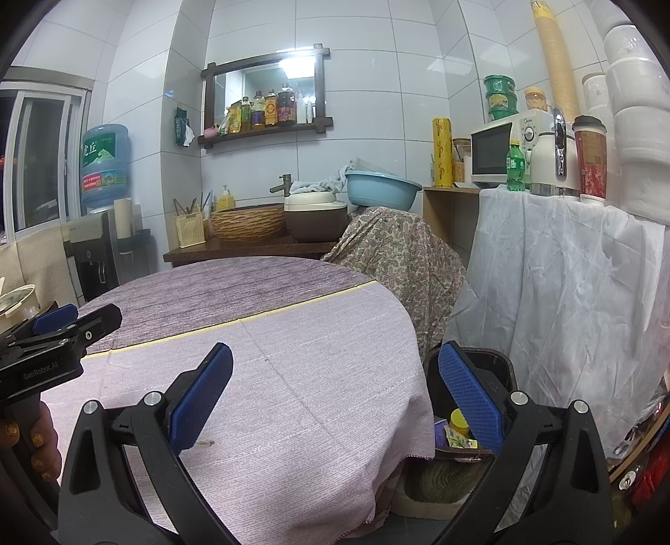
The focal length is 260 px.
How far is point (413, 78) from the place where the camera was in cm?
112.4

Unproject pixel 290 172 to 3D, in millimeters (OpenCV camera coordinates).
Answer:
(-243, -536, 1312)

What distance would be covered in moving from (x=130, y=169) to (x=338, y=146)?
1.100m

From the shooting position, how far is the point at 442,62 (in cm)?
107.3

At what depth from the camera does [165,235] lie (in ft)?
3.313

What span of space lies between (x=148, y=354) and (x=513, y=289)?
792 mm

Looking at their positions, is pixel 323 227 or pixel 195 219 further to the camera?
pixel 195 219

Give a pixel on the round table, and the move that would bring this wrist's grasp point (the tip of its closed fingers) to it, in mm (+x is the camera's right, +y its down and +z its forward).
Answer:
(293, 336), offset (-62, 57, 238)

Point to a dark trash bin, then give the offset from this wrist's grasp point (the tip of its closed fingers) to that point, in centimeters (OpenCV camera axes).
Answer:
(500, 365), offset (37.8, 17.8, 35.0)

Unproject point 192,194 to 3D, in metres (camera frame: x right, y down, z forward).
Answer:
(-0.782, -0.425, 1.220)

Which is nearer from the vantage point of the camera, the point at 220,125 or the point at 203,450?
the point at 203,450

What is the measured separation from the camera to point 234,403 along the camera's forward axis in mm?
236

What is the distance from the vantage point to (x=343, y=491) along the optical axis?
0.146 metres

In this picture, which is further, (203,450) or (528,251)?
(528,251)

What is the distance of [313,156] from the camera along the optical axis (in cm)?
128.6

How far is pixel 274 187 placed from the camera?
1202mm

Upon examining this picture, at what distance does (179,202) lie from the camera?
109.8 centimetres

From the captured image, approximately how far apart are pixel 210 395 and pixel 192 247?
116.8 centimetres

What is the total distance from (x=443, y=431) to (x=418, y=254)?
65.1 cm
